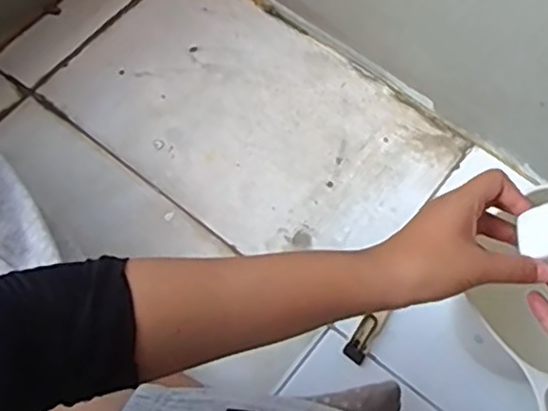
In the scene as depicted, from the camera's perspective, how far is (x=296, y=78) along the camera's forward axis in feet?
2.388

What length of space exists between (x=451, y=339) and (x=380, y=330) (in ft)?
0.210

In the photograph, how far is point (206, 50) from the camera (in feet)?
2.443

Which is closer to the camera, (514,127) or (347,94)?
(514,127)

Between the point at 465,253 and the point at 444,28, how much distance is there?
257mm

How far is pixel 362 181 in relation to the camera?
68.0 centimetres

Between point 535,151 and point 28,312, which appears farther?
point 535,151

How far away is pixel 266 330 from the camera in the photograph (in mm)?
409

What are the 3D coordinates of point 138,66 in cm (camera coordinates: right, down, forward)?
(-14.7, -15.1, 73.5)

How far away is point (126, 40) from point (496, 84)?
40.3cm

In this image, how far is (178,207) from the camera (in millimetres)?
671

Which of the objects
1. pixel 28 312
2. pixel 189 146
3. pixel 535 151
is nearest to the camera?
pixel 28 312

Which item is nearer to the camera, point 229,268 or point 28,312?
point 28,312

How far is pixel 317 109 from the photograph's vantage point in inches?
27.99

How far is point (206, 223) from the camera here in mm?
667

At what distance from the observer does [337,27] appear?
2.314 ft

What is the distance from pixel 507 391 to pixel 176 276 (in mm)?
341

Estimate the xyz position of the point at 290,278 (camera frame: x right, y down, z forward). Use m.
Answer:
(0.010, 0.044, 0.398)

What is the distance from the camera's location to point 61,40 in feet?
2.485

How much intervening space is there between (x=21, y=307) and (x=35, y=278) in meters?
0.027

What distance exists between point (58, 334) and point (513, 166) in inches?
19.38

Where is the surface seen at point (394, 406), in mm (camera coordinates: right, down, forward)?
(98, 164, 542)

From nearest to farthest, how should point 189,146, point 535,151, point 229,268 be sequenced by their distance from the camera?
1. point 229,268
2. point 535,151
3. point 189,146
